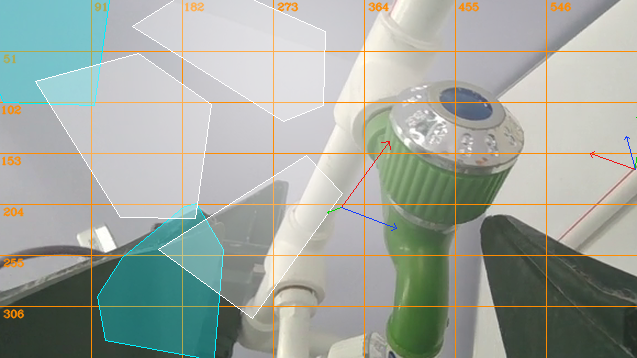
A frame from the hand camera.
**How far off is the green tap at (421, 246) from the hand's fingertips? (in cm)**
approximately 2.4 cm

